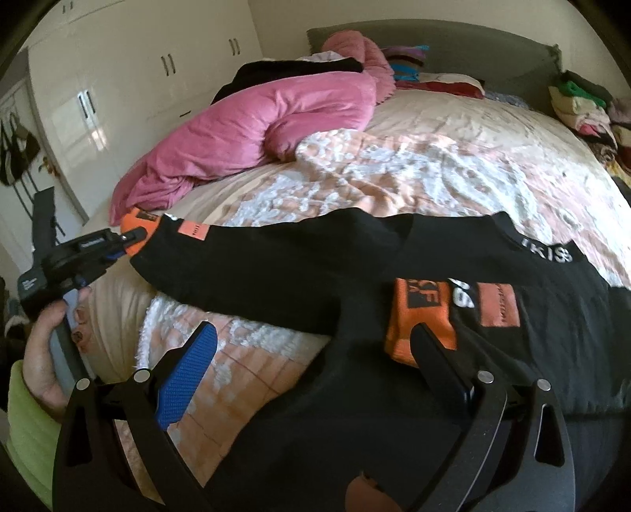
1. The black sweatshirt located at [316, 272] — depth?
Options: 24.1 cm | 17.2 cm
24.1 cm
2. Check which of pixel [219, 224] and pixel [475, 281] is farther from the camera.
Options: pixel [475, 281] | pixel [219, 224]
pixel [219, 224]
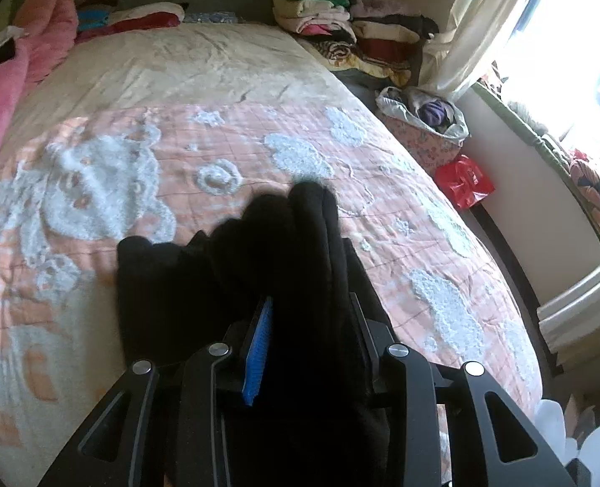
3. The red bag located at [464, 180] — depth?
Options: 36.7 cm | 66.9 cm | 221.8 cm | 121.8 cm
121.8 cm
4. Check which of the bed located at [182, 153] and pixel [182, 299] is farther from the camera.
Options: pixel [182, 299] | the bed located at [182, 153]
the bed located at [182, 153]
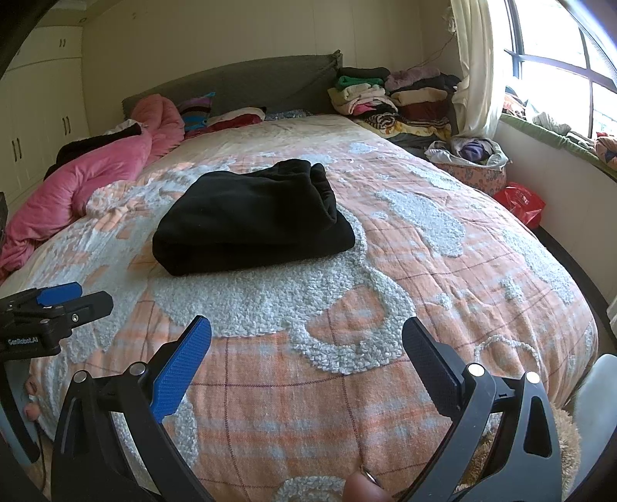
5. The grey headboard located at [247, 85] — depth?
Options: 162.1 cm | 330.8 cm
162.1 cm
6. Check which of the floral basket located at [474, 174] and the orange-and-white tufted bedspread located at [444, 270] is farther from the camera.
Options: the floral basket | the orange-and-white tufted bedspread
the floral basket
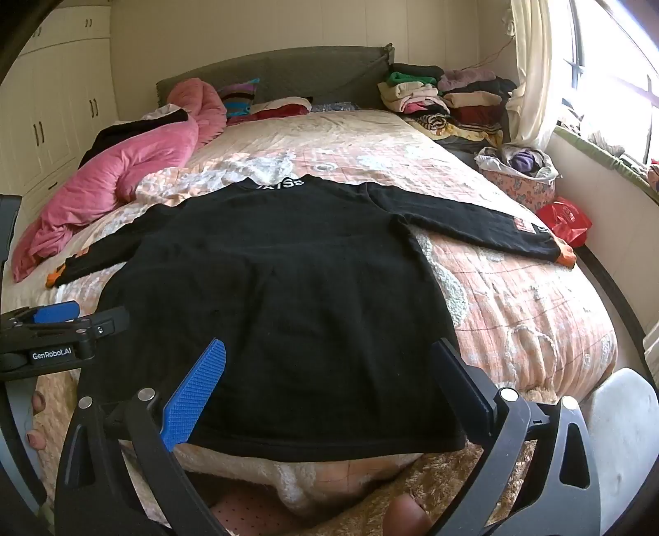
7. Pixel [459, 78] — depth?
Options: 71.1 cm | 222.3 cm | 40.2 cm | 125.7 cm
125.7 cm
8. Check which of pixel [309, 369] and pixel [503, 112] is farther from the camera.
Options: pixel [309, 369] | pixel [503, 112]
pixel [503, 112]
